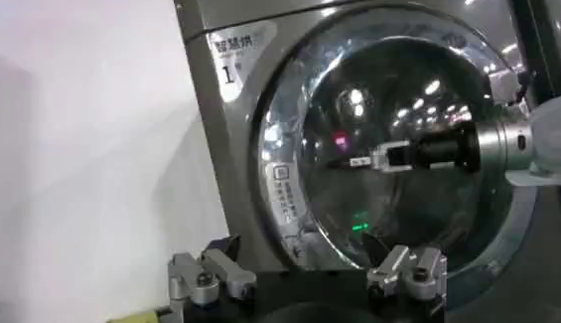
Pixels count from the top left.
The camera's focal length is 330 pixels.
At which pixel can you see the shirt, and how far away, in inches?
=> Not found
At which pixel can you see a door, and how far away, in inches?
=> (299, 128), 22.8 in
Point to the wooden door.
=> Not in the image
